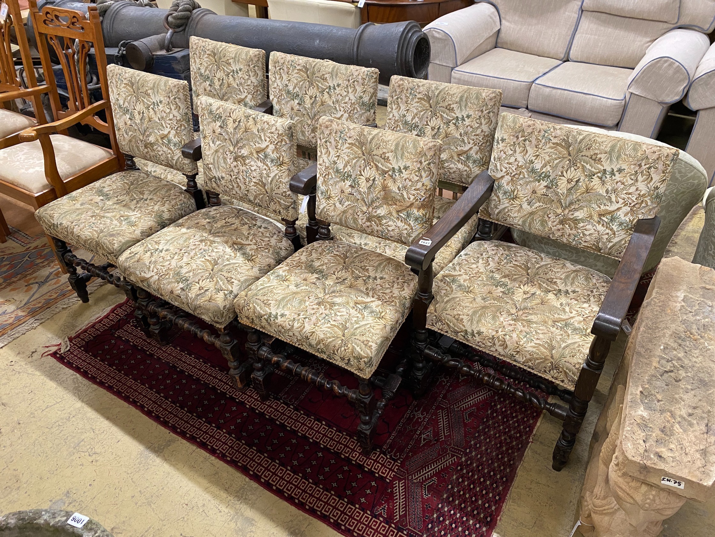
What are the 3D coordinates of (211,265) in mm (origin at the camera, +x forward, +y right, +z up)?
(1838, -517, 10)

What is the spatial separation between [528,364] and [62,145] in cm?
239

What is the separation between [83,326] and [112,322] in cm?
12

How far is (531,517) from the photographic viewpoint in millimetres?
1570

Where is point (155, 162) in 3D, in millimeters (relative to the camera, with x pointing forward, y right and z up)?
(2250, -879, 460)

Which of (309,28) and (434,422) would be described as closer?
(434,422)

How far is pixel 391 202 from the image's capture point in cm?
172

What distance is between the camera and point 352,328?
1.58 m

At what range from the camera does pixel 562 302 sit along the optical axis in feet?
5.26

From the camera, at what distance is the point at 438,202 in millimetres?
2119

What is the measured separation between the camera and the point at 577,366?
1444 millimetres

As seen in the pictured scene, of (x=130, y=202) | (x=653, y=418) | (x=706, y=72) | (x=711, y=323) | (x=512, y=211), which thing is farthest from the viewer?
(x=706, y=72)

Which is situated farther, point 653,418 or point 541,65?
point 541,65

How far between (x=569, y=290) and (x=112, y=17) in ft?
11.5

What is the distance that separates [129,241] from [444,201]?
126cm

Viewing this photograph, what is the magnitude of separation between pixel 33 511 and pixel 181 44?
2.93m

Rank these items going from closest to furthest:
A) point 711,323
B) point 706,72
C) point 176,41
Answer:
point 711,323 → point 706,72 → point 176,41

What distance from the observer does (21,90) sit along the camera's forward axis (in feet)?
8.59

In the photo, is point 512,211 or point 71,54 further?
point 71,54

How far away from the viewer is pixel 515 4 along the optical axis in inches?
141

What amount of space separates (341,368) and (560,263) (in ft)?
2.98

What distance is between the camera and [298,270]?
1796 millimetres

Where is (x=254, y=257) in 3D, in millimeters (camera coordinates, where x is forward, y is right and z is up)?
(1888, -375, 40)
